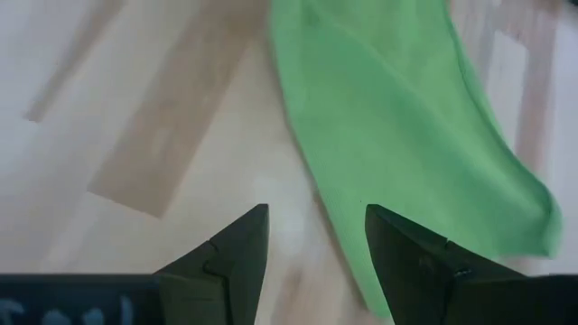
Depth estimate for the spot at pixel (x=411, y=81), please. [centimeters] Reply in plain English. Estimated at 26.0 cm.
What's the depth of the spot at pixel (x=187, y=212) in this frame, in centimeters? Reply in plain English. 18.7 cm from the camera.
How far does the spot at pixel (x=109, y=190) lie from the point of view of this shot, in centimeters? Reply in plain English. Approximately 17.8 cm.
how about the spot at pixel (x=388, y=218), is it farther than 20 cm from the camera nope
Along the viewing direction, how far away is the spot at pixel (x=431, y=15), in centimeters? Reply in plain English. 28.6 cm or so.
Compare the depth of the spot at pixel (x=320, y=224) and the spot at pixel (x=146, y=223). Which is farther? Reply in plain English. That would be the spot at pixel (x=320, y=224).
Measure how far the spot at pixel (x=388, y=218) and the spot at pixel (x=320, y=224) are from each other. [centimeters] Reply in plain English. Close to 12.1 cm.
